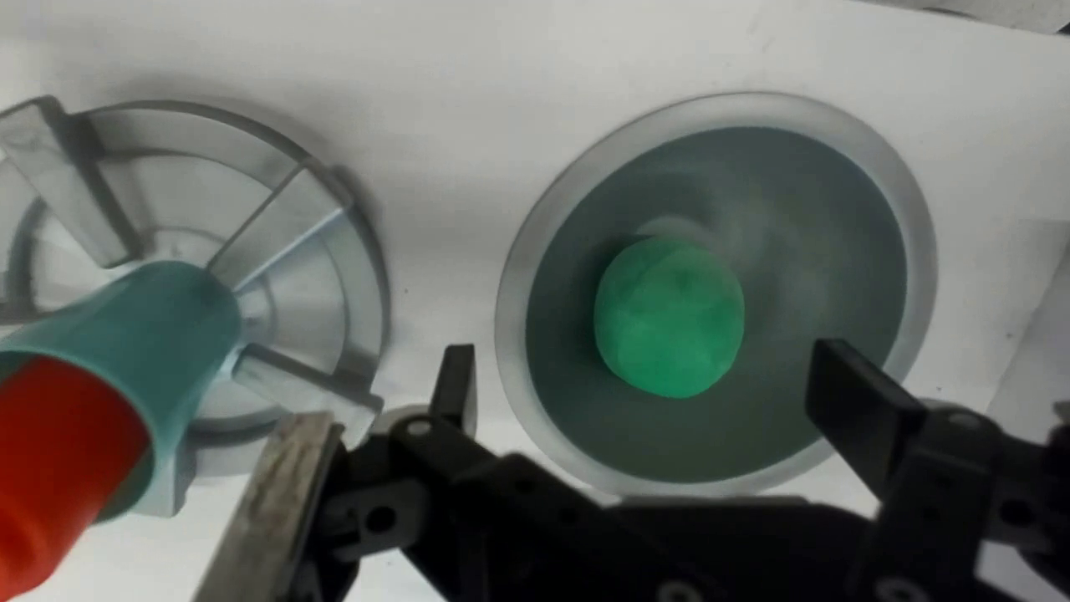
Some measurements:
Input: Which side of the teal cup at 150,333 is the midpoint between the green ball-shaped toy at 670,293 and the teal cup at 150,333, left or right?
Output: right
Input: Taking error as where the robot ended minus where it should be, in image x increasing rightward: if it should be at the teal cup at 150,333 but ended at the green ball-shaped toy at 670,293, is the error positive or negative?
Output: positive
